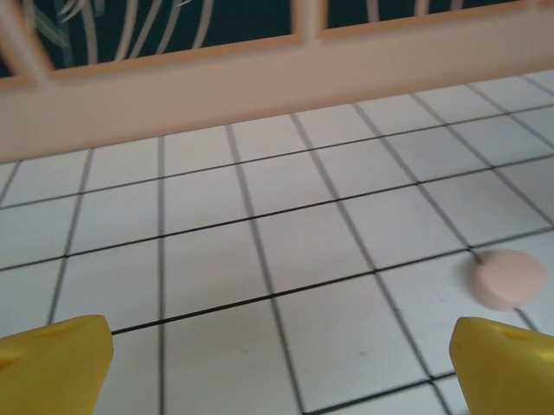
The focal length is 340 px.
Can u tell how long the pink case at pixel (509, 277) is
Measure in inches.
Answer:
~2.4 in.
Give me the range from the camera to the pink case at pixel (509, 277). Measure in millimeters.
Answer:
~283 mm.
